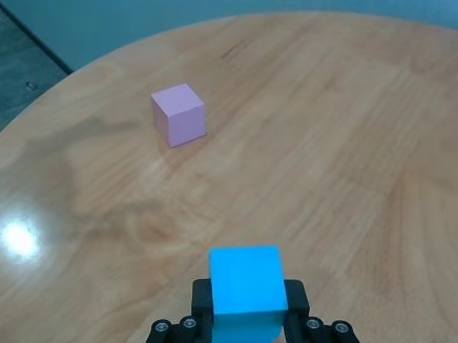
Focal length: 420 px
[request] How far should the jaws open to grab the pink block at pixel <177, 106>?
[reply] The pink block at pixel <177, 106>: about 3.9 cm.
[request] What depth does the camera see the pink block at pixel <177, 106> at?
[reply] The camera is 29.5 cm from the pink block at pixel <177, 106>.
